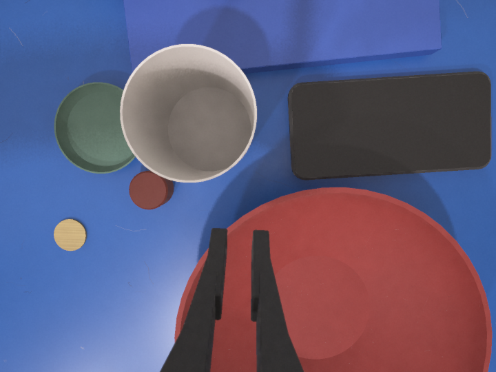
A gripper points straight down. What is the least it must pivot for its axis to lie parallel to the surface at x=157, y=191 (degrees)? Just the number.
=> 90
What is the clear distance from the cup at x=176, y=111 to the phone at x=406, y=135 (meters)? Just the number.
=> 0.026
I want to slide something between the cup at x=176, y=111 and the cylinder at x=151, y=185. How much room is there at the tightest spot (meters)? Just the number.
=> 0.014
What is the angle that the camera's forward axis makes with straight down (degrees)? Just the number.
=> 5
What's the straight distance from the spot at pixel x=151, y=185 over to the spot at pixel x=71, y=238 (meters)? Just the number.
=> 0.079
